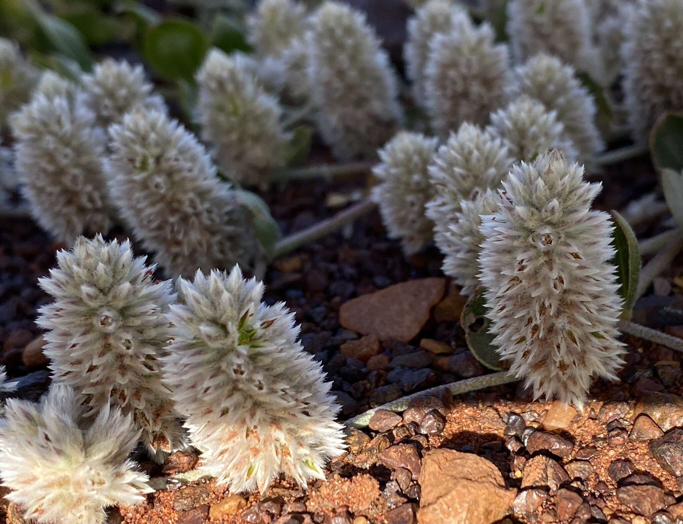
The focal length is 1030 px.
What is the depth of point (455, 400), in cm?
18.4
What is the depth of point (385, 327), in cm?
20.8
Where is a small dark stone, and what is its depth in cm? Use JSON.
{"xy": [548, 443], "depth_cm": 17.0}
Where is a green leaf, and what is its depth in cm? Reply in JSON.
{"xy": [626, 262], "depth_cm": 18.2}
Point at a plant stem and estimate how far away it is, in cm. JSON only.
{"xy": [452, 387], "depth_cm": 18.2}
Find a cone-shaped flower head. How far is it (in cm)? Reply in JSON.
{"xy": [551, 280], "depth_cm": 16.4}
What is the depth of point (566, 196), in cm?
16.0
